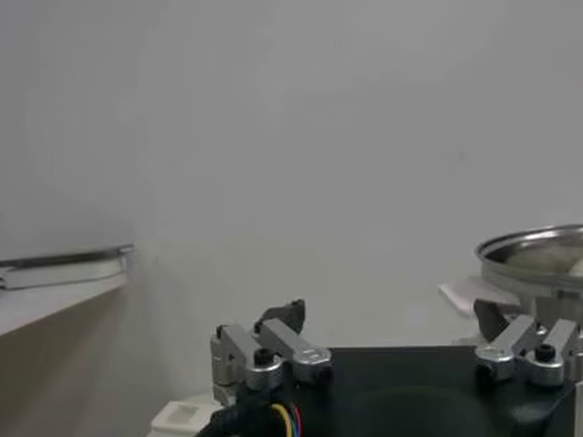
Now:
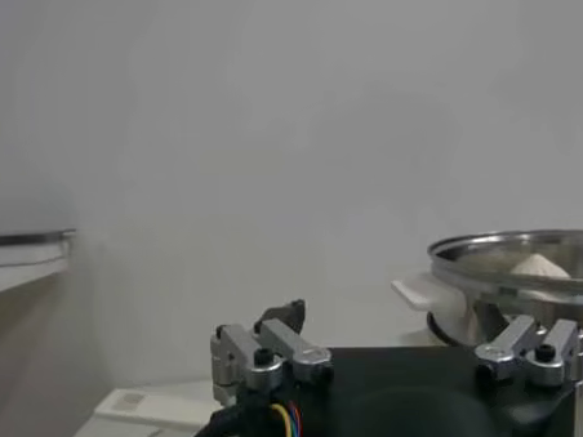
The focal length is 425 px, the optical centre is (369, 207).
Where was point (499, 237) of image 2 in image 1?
[556, 232]
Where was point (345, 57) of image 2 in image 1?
[380, 55]
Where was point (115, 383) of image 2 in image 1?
[174, 395]
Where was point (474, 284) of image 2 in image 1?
[529, 287]
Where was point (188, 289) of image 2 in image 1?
[240, 299]
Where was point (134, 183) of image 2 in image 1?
[183, 198]
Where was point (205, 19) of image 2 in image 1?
[240, 32]
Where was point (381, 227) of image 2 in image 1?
[428, 228]
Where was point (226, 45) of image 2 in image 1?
[261, 55]
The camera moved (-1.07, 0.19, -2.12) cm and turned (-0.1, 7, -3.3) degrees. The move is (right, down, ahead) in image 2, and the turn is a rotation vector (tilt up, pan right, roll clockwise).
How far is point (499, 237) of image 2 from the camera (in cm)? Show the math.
Same point in image 1: (556, 232)
Lens distortion: small
Without the rotation = (556, 232) rotated by (0.1, -7, 3.3) degrees = (495, 239)
Shift in x = 495 − 499 = -4 px, too small to triangulate
Depth by eye ≈ 52.1 cm
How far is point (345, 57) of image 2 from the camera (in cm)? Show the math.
Same point in image 1: (380, 55)
Lens distortion: small
Without the rotation = (380, 55) rotated by (0.1, -7, 3.3) degrees = (337, 53)
Shift in x = 337 − 345 = -8 px, too small to triangulate
Depth by eye ≈ 65.9 cm
